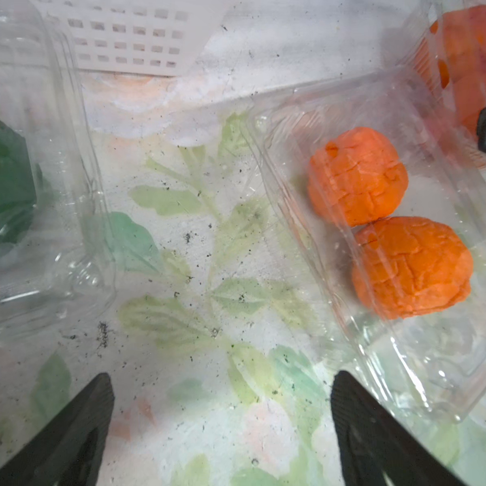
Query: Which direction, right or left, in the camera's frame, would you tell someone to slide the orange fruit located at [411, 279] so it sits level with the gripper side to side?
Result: Left.
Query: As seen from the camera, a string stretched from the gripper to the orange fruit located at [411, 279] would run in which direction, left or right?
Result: Right.
